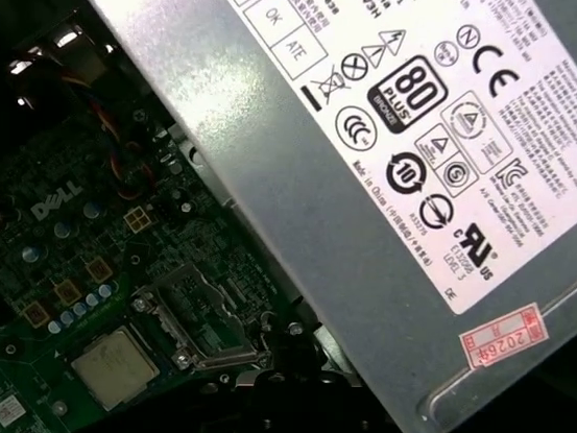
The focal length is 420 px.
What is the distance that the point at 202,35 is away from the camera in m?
0.065

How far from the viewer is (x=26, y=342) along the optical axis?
198mm

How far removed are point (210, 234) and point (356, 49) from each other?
15.2 centimetres

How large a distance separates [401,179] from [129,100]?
0.173 metres

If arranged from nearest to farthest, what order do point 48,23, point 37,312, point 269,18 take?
point 269,18 → point 48,23 → point 37,312

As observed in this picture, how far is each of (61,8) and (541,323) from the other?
0.180 metres

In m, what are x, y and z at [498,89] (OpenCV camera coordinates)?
(0.035, -0.021, 0.071)

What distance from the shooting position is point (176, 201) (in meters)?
0.203

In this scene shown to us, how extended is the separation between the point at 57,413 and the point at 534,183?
0.227 m

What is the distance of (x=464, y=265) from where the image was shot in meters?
0.071

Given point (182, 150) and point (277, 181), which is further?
point (182, 150)

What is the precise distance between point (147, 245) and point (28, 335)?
2.90 inches

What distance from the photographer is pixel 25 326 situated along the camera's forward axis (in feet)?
0.650

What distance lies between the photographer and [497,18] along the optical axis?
0.229 ft

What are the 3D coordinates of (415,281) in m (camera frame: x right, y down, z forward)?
(0.021, 0.011, 0.070)

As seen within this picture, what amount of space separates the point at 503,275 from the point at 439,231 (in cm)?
1.4

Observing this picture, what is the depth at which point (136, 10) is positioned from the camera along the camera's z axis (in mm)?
64

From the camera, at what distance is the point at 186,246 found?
0.206 meters

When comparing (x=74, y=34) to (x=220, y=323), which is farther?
(x=220, y=323)

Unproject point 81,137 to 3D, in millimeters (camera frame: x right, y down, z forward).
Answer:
(-102, -39, 200)

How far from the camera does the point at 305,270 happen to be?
2.68 inches

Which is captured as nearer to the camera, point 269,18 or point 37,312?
point 269,18

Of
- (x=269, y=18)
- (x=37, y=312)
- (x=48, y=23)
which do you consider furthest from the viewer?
(x=37, y=312)
